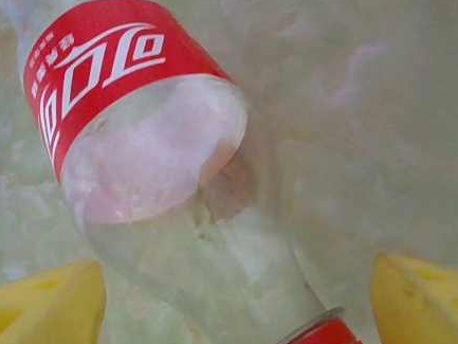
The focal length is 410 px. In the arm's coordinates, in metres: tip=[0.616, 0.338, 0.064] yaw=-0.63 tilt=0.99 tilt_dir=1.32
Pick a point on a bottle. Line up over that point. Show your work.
Bottle: at (161, 156)
Spot straight below the gripper: (237, 276)
Error right in the picture ≈ -0.012 m
Error up in the picture ≈ 0.026 m
Picture right, in the arm's axes = (cos(yaw), sin(yaw)) = (cos(-0.63), sin(-0.63)) = (0.808, -0.589)
Picture up, in the arm's axes = (-sin(yaw), cos(yaw)) = (0.589, 0.808)
Move = error right × picture right + error up × picture up = -0.012 × (0.808, -0.589) + 0.026 × (0.589, 0.808) = (0.006, 0.028) m
Target = tip + move = (0.616, 0.338) + (0.006, 0.028) = (0.622, 0.366) m
Length of the move = √(0.006² + 0.028²) = 0.029 m
Lined up before the move (within 0.02 m)? 0.029 ≥ 0.02, so no
